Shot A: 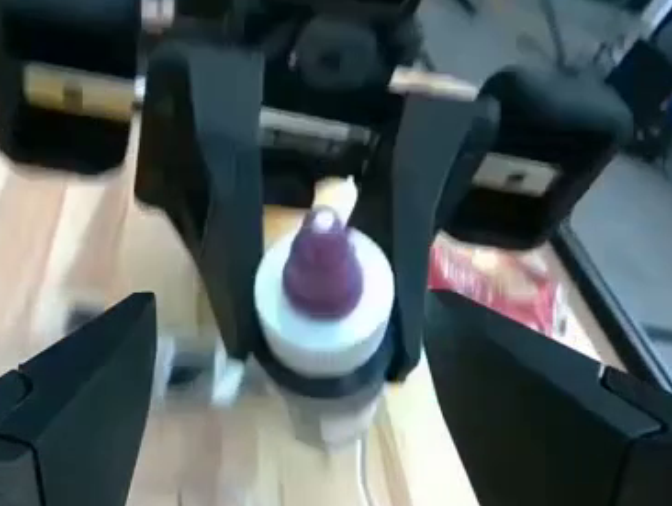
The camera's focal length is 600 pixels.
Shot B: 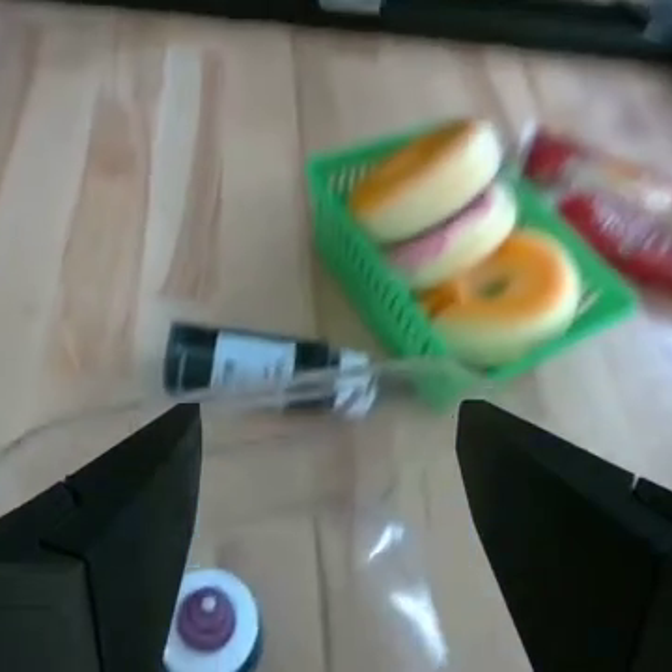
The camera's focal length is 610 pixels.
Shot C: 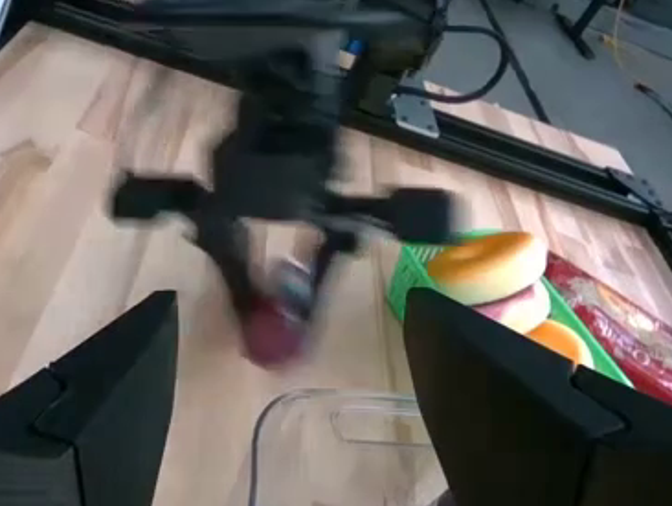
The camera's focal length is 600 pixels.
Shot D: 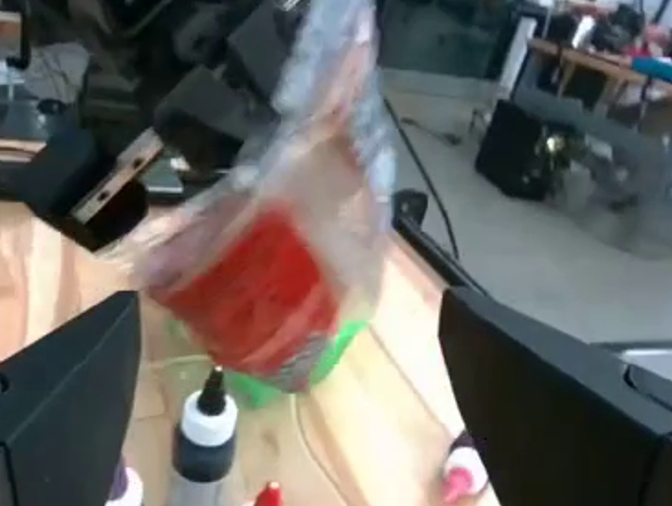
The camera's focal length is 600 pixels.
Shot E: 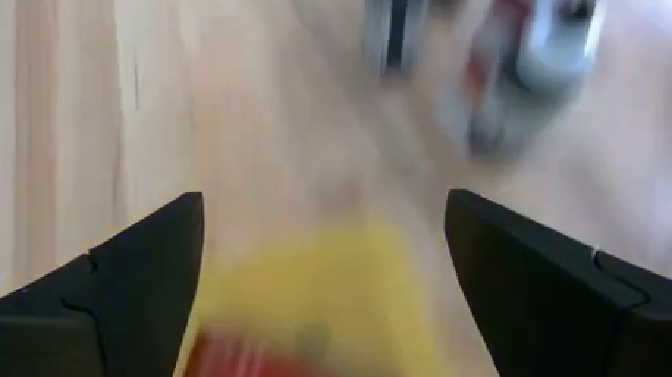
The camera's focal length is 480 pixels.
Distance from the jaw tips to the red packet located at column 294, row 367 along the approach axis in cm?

About 8.4 cm

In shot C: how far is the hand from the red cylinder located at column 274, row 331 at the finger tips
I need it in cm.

About 23.5 cm

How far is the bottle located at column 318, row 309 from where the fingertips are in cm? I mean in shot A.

About 0.3 cm

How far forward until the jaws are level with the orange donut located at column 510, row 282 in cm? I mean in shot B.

About 20.1 cm

